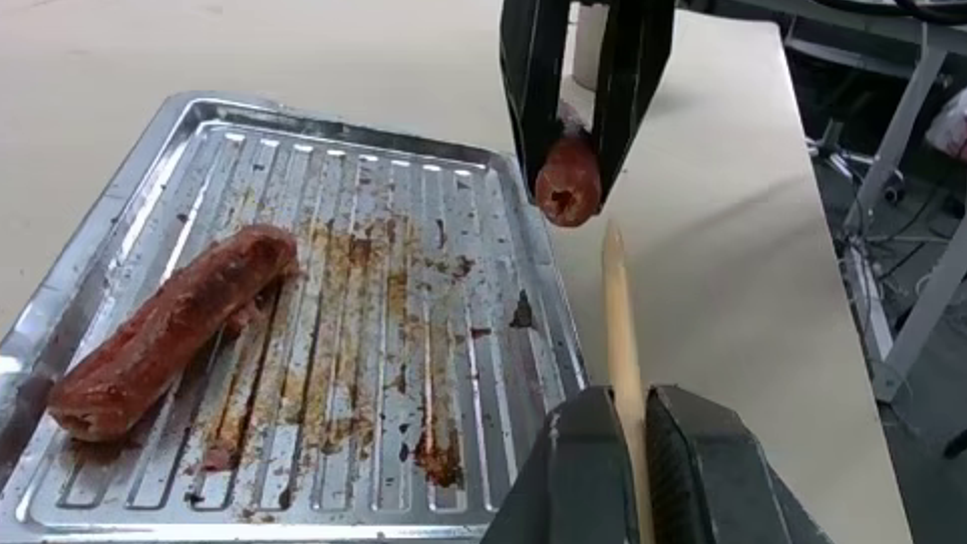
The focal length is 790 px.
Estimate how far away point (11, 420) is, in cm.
17.0
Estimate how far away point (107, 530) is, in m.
0.16
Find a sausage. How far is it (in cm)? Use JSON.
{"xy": [119, 382], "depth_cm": 17.7}
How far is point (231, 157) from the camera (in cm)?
29.6
